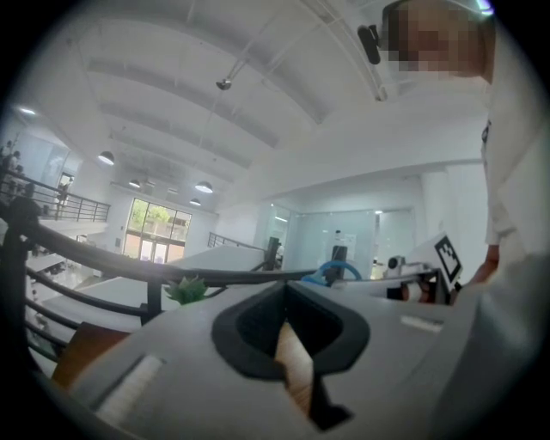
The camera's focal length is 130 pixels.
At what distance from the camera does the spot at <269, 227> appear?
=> approximately 400.4 cm
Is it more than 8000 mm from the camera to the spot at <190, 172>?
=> no
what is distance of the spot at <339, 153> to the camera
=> approximately 175.3 cm
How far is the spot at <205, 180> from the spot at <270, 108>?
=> approximately 421.8 cm
